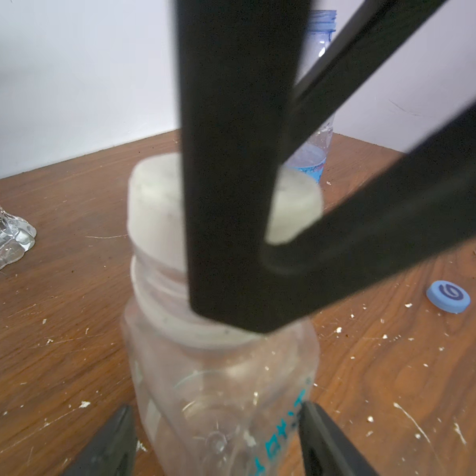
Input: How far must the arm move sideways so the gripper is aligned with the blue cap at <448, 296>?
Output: Something like 22.5 centimeters to the right.
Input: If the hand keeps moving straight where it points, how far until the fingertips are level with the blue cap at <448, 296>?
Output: Roughly 14.9 centimeters.
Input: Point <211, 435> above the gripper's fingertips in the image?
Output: No.
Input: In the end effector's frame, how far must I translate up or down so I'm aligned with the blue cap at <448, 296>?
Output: It's 5.6 centimeters down.
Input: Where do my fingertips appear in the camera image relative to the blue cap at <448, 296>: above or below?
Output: The fingertips appear below the blue cap at <448, 296> in the camera image.
